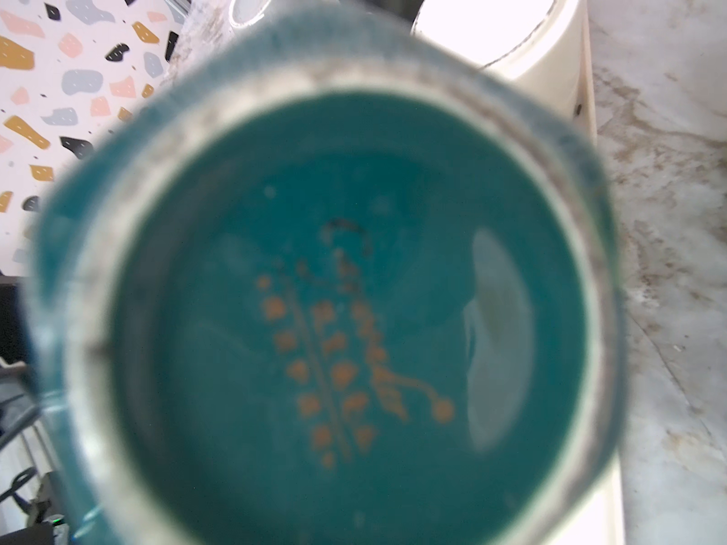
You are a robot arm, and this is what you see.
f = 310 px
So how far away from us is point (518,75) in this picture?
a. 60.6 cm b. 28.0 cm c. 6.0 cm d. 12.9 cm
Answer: d.
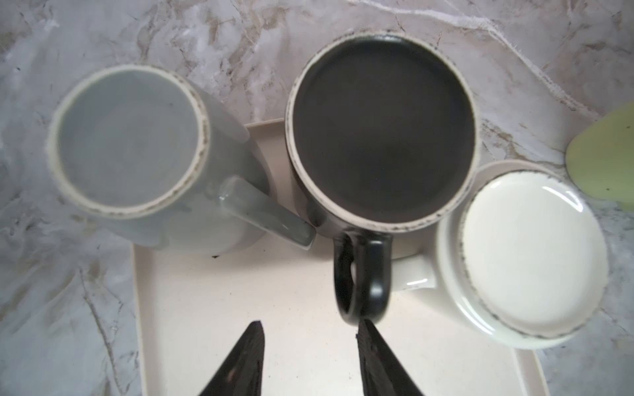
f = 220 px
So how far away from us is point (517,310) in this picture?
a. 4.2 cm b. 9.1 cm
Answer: b.
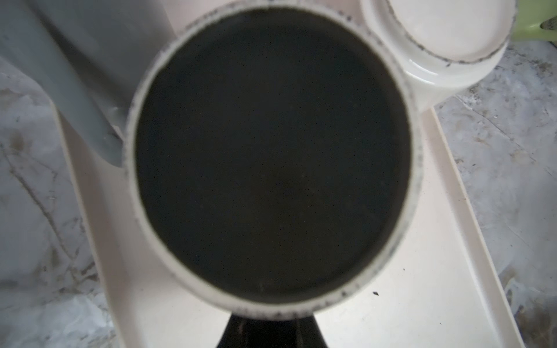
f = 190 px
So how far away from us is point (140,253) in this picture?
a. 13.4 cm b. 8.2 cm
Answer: a.
